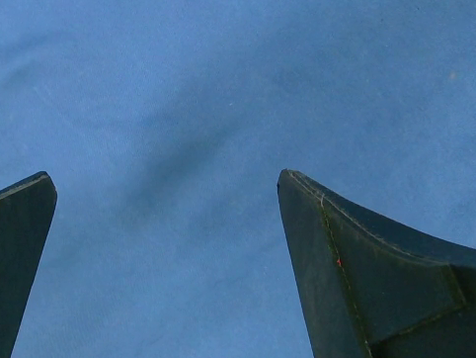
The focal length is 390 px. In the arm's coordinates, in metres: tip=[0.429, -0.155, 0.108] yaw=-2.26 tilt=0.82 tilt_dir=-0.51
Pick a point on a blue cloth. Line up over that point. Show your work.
Blue cloth: at (157, 47)
Where the gripper would land: (197, 152)
Gap right in the image ≈ -0.023 m
Gap up in the image ≈ 0.061 m
Image right, in the arm's axes = (cos(yaw), sin(yaw)) = (cos(-2.26), sin(-2.26)) = (-0.636, -0.772)
Image up, in the arm's axes = (-sin(yaw), cos(yaw)) = (0.772, -0.636)
Move = gap right × image right + gap up × image up = -0.023 × (-0.636, -0.772) + 0.061 × (0.772, -0.636) = (0.062, -0.021) m
Target = tip + move = (0.429, -0.155) + (0.062, -0.021) = (0.491, -0.176) m
Length of the move = √(0.062² + (-0.021)²) = 0.065 m
Already lined up (within 0.02 m)? 0.065 ≥ 0.02, so no
